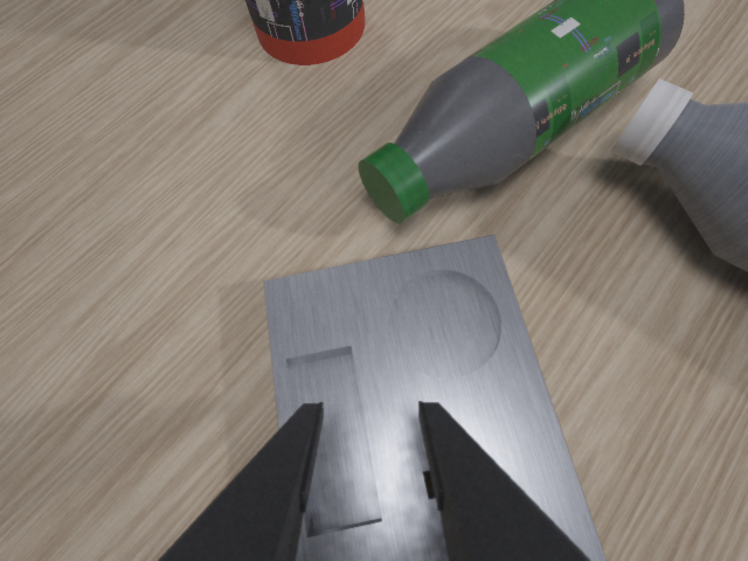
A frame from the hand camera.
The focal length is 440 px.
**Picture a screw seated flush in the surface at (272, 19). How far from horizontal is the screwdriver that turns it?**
Around 0 deg

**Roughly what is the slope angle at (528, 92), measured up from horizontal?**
Around 32 deg

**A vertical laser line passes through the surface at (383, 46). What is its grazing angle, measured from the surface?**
Around 90 deg

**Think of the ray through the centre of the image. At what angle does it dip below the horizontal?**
Around 67 deg

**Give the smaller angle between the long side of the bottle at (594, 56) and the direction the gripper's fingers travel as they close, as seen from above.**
Around 38 deg

